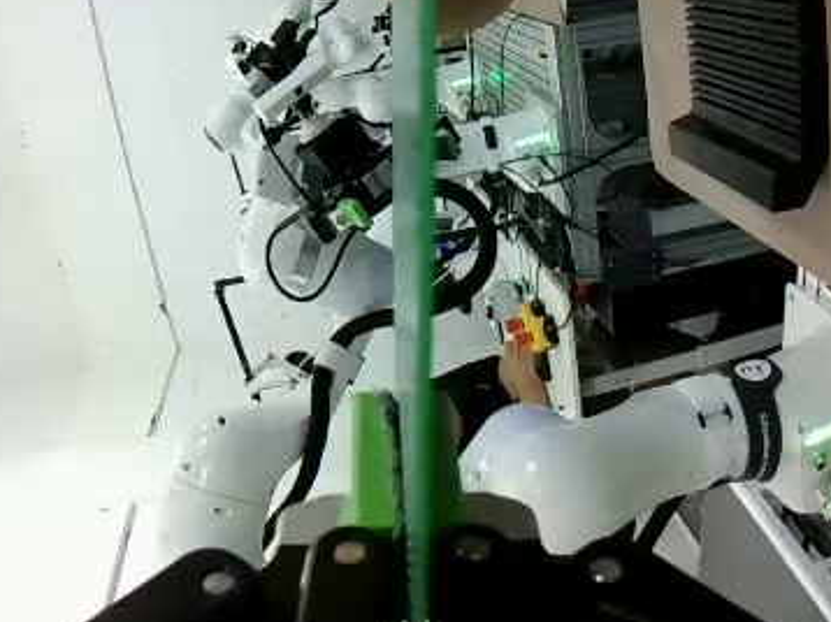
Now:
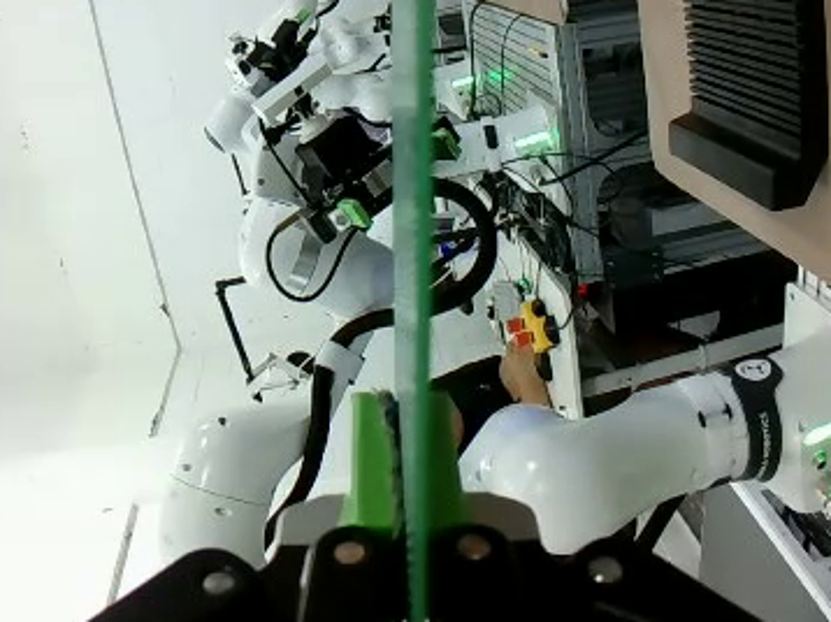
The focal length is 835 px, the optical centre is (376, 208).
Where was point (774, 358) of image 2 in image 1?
[773, 359]
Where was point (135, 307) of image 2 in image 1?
[134, 307]
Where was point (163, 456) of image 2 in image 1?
[162, 455]
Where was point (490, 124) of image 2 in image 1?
[490, 124]
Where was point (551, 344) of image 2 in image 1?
[550, 344]
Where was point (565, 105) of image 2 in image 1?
[564, 106]
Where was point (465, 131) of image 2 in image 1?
[464, 131]
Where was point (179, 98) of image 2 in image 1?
[178, 98]
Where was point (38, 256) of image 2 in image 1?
[37, 256]
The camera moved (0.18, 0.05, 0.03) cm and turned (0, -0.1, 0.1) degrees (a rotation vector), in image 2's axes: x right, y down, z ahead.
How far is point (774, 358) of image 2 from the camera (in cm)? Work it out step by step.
In image 1: (773, 359)
Lens distortion: too large to triangulate
Depth: about 76.9 cm
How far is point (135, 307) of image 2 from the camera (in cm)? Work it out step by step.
In image 1: (134, 307)
Lens distortion: too large to triangulate
Depth: about 523.2 cm
